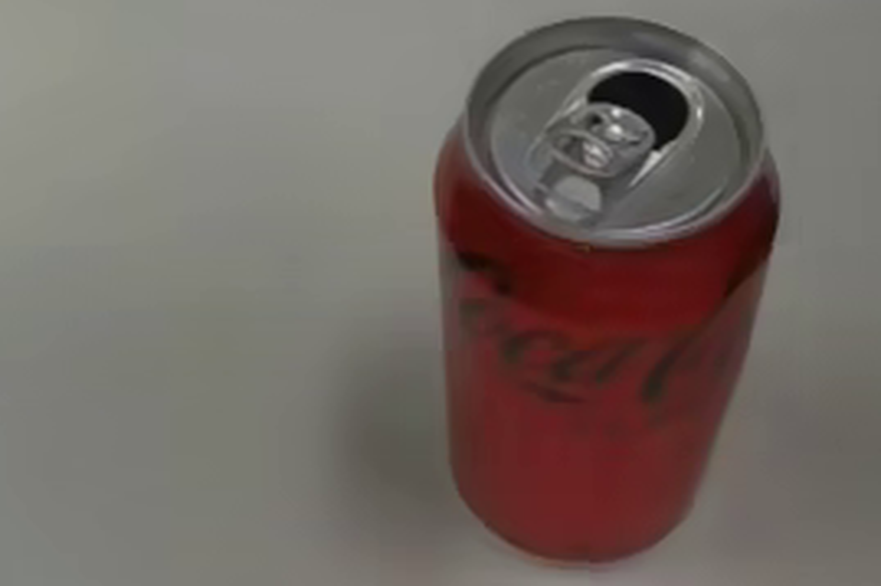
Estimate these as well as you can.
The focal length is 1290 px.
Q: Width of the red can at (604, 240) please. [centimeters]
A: About 6.0 centimeters across.
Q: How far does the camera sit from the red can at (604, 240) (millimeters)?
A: The camera is 220 millimeters from the red can at (604, 240).
